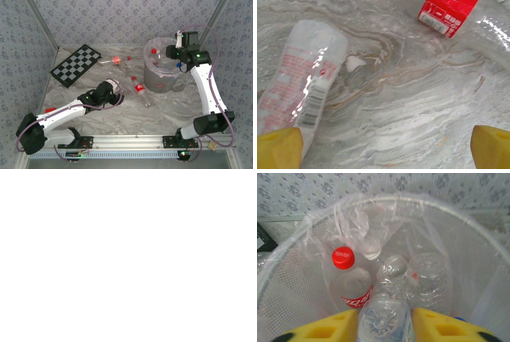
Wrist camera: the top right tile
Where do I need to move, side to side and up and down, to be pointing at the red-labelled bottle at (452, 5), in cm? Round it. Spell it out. Right: seven centimetres, then up: three centimetres.
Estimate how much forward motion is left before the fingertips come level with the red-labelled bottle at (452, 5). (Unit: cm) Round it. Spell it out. Fifteen centimetres.
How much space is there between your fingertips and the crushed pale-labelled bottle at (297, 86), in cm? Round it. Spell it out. Eleven centimetres.
